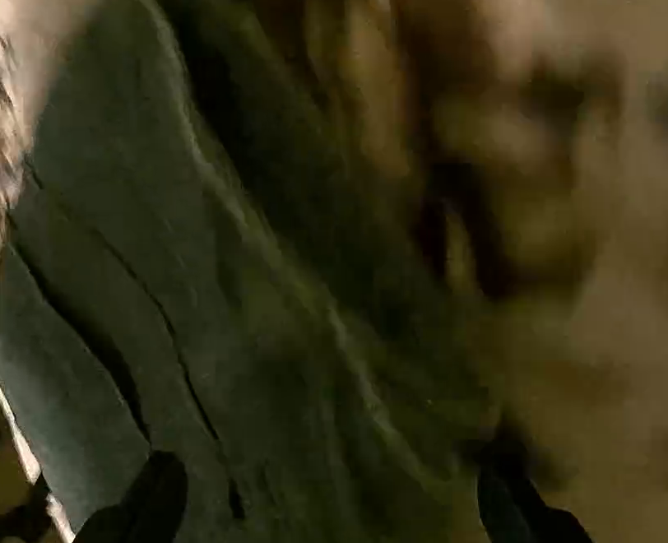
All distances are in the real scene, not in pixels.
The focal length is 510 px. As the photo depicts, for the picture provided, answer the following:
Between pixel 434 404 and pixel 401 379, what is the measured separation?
1.3cm

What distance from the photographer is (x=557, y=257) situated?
0.397ft

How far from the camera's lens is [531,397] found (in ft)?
0.44

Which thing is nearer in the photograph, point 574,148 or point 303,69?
point 574,148

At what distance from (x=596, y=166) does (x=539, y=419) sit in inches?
2.90

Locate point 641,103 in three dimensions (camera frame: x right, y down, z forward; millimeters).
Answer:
(70, -40, 97)

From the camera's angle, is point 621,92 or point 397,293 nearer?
point 621,92

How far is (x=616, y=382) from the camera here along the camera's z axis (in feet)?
0.39

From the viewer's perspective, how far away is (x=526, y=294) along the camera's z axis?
129 mm

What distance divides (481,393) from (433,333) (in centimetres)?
2.3

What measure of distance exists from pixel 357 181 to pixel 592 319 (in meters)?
0.08

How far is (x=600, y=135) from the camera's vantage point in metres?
0.10

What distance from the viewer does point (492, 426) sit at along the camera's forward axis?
144mm

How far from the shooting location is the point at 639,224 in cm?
10.5

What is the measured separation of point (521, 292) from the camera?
0.13m

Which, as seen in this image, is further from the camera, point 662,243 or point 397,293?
point 397,293

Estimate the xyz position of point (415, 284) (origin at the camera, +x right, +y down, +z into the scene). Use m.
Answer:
(0.024, 0.004, 0.149)

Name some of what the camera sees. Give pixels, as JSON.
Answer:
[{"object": "pants", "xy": [203, 295]}]
